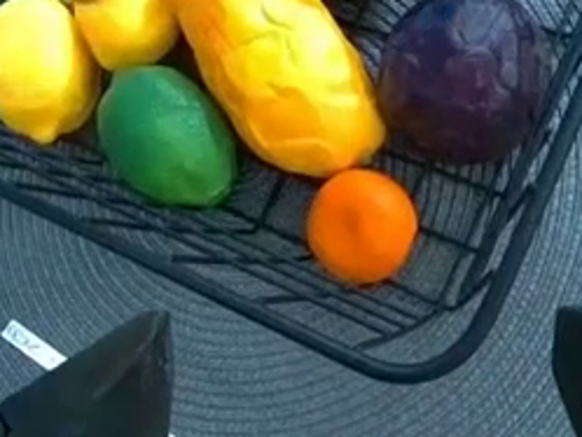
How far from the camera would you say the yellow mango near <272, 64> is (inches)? roughly 11.6 in
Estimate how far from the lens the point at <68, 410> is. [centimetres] roughly 7.4 cm
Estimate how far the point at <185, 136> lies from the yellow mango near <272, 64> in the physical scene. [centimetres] roughly 4.6 cm
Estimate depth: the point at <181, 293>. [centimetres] roughly 34.1 cm
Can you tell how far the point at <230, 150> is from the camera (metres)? roughly 0.316 m
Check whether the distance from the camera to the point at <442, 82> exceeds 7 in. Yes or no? yes
